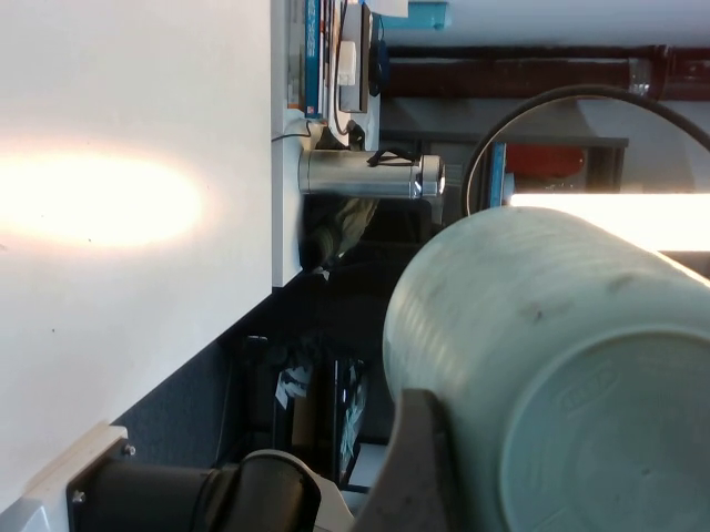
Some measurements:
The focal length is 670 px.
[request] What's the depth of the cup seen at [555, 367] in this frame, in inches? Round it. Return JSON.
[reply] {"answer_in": 4}
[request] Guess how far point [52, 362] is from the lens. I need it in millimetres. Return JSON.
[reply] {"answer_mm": 469}
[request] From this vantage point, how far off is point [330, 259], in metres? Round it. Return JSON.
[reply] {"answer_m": 1.34}
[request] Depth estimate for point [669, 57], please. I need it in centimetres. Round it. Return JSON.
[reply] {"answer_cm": 340}
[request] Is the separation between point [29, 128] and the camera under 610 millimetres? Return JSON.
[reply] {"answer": true}
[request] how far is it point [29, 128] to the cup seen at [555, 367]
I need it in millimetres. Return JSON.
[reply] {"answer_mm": 430}
